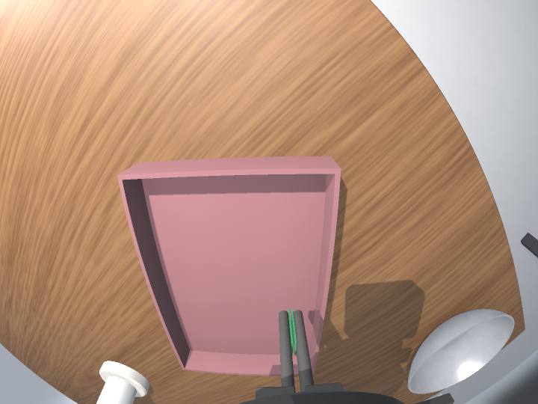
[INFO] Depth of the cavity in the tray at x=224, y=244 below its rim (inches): 1
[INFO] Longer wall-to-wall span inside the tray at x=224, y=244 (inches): 9
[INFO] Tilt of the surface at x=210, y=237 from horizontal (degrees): 0
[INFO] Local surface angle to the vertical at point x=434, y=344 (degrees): 27
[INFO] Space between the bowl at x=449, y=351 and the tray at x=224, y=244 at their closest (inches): 5
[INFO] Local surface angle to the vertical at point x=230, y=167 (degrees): 2
